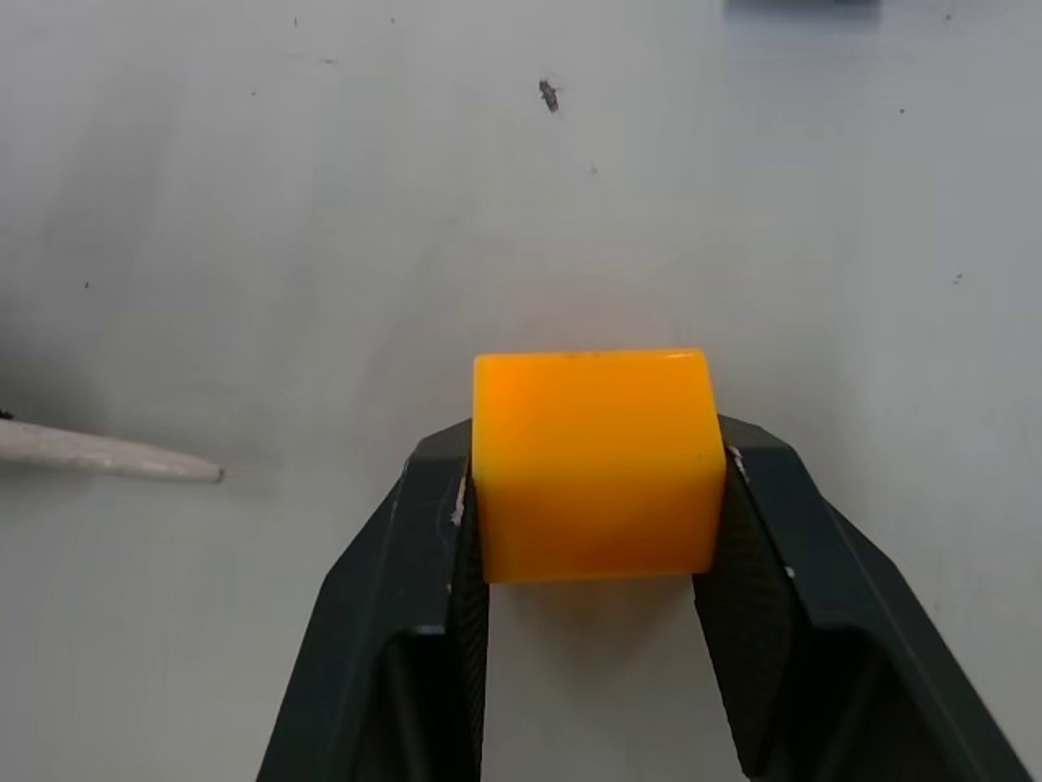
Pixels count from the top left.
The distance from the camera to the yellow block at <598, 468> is 73 millimetres.
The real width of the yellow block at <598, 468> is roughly 30 millimetres.
